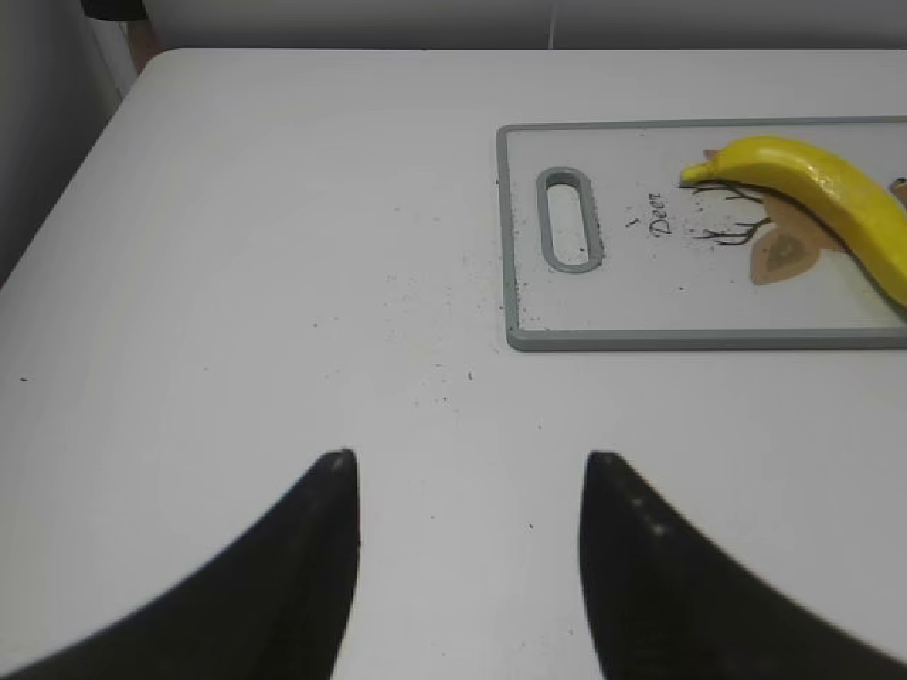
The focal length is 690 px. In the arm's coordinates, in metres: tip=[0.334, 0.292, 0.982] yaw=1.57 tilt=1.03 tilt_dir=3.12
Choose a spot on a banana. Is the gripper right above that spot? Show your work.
Banana: at (817, 177)
Going straight down, the gripper lands: below the image
Offset right in the image ≈ 0.243 m
Offset up in the image ≈ 0.320 m
Image right, in the arm's axes = (cos(yaw), sin(yaw)) = (cos(1.57), sin(1.57)) = (0.001, 1.000)
Image up, in the arm's axes = (-sin(yaw), cos(yaw)) = (-1.000, 0.001)
Move = offset right · image right + offset up · image up = 0.243 · (0.001, 1.000) + 0.320 · (-1.000, 0.001) = (-0.320, 0.243) m
New position = tip + move = (0.334, 0.292) + (-0.320, 0.243) = (0.014, 0.535) m
Distance to move = √((-0.320)² + 0.243²) = 0.402 m
Lined up (within 0.02 m)? 0.402 ≥ 0.02, so no
